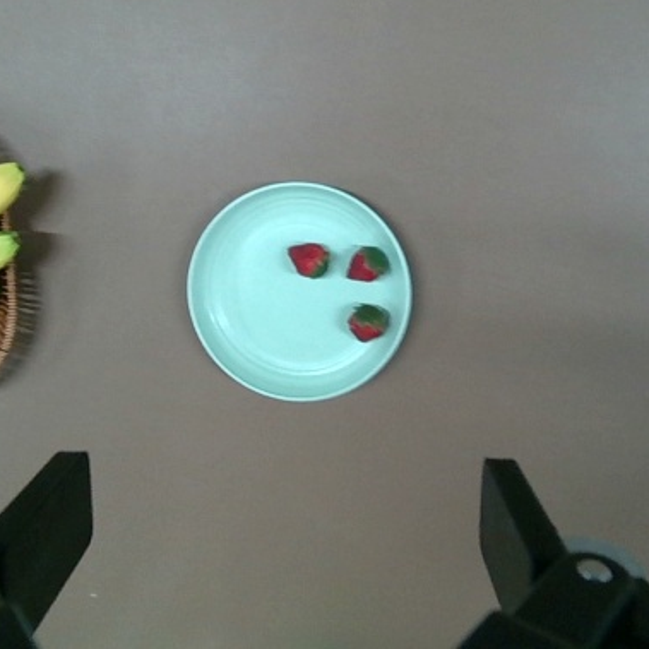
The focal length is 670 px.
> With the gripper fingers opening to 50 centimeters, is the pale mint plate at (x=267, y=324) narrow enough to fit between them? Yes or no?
Yes
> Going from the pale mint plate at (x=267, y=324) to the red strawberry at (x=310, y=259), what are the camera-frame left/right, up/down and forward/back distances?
4.1 centimeters right; 6.1 centimeters up; 3.8 centimeters back
